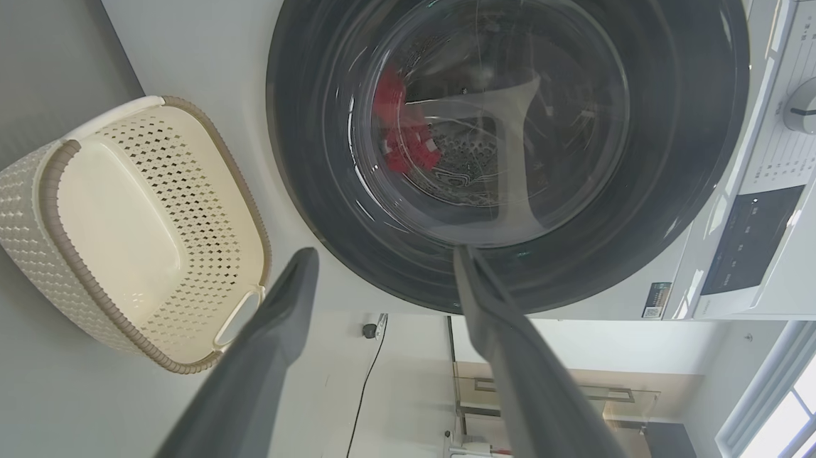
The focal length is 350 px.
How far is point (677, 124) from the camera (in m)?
0.330
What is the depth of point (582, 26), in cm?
34.0
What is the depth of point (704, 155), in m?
0.323
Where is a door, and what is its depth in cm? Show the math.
Location: (671, 160)
Edges: (270, 130), (738, 130)
Apparent size = 738 − 270 = 468 px
True size ≈ 46.4 cm
Distance from the camera = focal length × true size ÷ apparent size = 350 × 46.4 ÷ 468 = 34.7 cm
